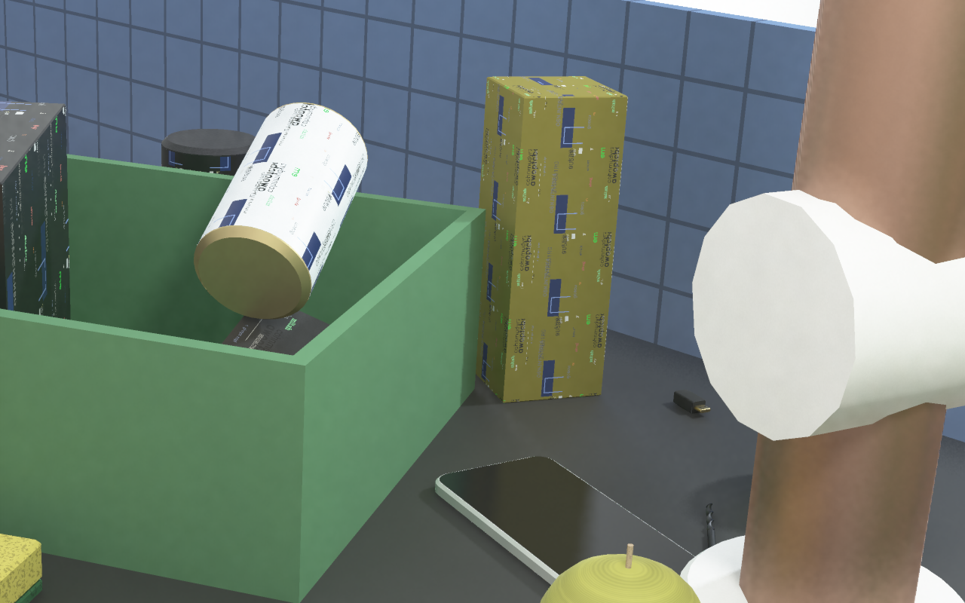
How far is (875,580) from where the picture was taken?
26.16 inches

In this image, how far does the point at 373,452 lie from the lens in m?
0.82

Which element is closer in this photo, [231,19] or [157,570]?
[157,570]

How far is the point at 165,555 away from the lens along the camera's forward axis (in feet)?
2.47

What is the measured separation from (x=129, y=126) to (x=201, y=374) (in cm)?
104.0

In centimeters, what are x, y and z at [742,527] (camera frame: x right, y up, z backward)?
(14.0, -12.2, -84.8)

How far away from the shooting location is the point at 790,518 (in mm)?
666

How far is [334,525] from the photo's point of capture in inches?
30.56

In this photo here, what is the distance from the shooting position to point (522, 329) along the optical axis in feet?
3.23

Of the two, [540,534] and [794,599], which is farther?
[540,534]

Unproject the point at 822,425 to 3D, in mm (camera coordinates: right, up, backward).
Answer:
(133, -49, -618)

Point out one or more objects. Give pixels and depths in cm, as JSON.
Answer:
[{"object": "box", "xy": [548, 234], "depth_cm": 96.8}]

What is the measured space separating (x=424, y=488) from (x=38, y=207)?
0.879ft

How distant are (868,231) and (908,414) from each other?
0.08 meters

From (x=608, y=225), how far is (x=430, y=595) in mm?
311

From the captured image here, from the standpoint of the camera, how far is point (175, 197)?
1.02m

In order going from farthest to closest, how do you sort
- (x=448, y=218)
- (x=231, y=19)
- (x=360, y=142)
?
(x=231, y=19), (x=448, y=218), (x=360, y=142)

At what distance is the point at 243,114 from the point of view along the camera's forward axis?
1.58 m
